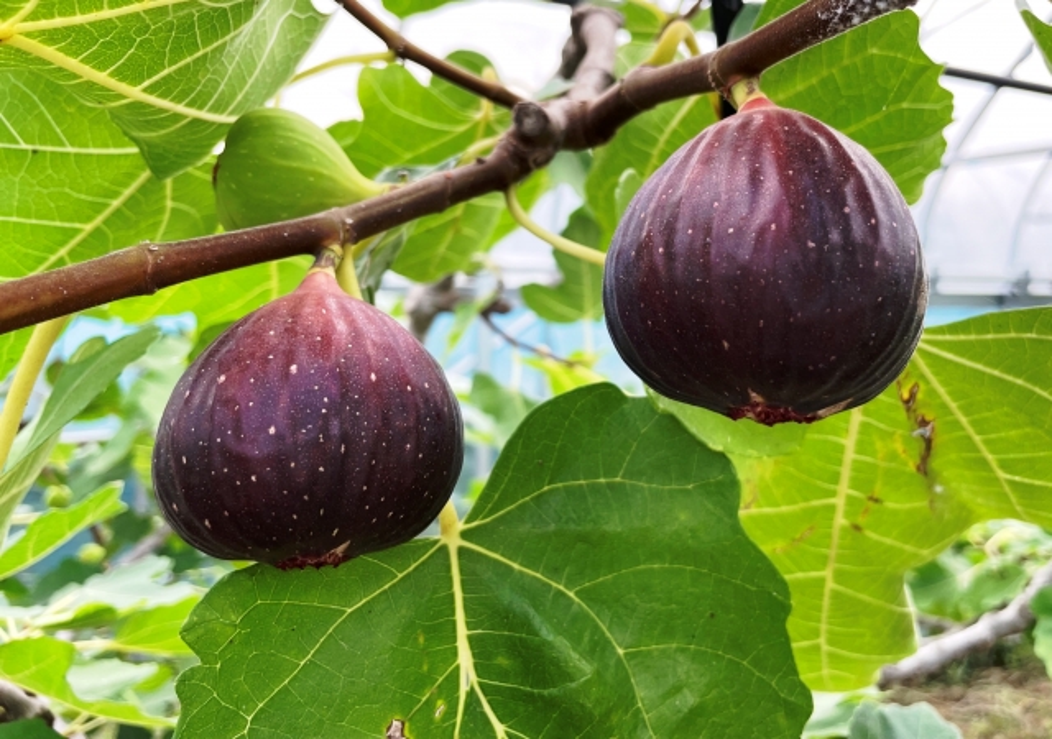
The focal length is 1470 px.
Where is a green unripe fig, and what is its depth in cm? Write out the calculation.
Position in the image: (283, 171)
Endpoints: (212, 171), (385, 186)
Size in the image = √((385 - 212)² + (186 - 171)²) = 174 px
Physical size ≈ 3.7 cm
Depth = focal length · physical size / size in the image = 1470 · 3.7 / 174 = 31.3 cm
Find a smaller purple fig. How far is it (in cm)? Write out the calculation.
Position in the image: (308, 434)
Endpoints: (156, 493), (446, 381)
Size in the image = √((446 - 156)² + (493 - 381)²) = 311 px
Physical size ≈ 5.3 cm
Depth = focal length · physical size / size in the image = 1470 · 5.3 / 311 = 25.1 cm
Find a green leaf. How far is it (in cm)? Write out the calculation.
Position in the image: (850, 539)
Endpoints: (844, 690), (853, 411)
Size in the image = √((853 - 844)² + (690 - 411)²) = 279 px
Physical size ≈ 7.1 cm
Depth = focal length · physical size / size in the image = 1470 · 7.1 / 279 = 37.4 cm
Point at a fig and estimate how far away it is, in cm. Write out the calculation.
Position in the image: (768, 273)
Endpoints: (604, 289), (922, 257)
Size in the image = √((922 - 604)² + (289 - 257)²) = 320 px
Physical size ≈ 5.3 cm
Depth = focal length · physical size / size in the image = 1470 · 5.3 / 320 = 24.3 cm
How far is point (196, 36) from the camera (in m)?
0.281
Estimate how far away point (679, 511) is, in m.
0.313
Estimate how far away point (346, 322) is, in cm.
26.0
